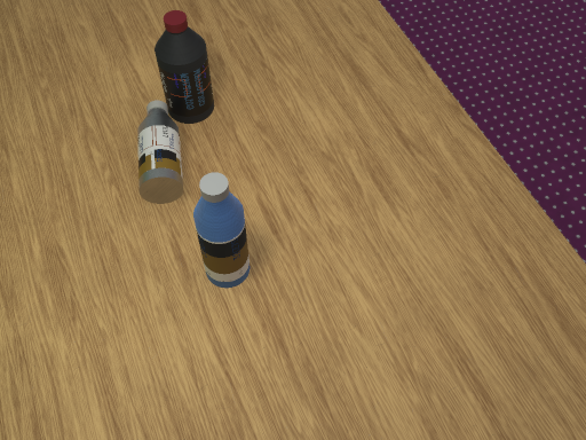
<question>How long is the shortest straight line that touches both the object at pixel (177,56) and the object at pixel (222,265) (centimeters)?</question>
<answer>about 22.6 cm</answer>
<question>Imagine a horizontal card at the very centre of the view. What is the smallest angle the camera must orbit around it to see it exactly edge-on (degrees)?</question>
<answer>about 55°</answer>
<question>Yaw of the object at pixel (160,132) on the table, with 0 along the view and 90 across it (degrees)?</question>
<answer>about 8°</answer>
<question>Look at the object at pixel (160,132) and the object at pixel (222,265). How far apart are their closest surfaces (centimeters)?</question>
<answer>about 9.4 cm</answer>
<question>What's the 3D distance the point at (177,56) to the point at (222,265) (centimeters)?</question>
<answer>about 29.5 cm</answer>
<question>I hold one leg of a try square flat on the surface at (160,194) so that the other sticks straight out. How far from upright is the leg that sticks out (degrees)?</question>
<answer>about 90°</answer>
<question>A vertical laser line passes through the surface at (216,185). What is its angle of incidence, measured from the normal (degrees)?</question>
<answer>about 0°</answer>
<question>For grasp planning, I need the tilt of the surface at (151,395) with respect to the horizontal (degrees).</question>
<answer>about 0°</answer>
